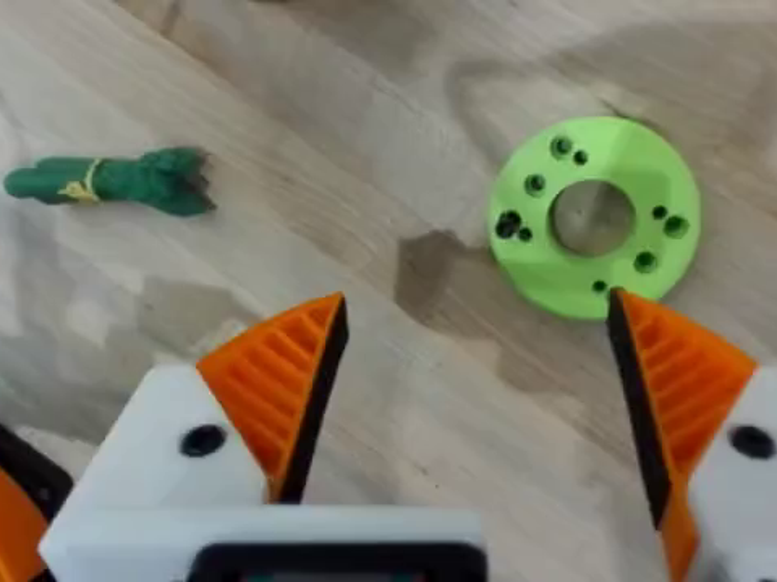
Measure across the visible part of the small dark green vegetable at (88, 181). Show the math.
Physical size ~ 10.1 cm
Edge pixels: (4, 181), (206, 181)
Size in pixels = 206 - 4 = 202 px
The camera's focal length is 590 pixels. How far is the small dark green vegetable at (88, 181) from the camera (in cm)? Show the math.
Depth = focal length * physical size / size in pixels = 590 * 10.1 / 202 = 29.5 cm
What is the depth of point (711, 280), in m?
0.270
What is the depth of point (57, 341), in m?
0.364
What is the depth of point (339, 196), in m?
0.297
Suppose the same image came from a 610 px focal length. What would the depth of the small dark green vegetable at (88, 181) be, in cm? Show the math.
Depth = focal length * physical size / size in pixels = 610 * 10.1 / 202 = 30.5 cm
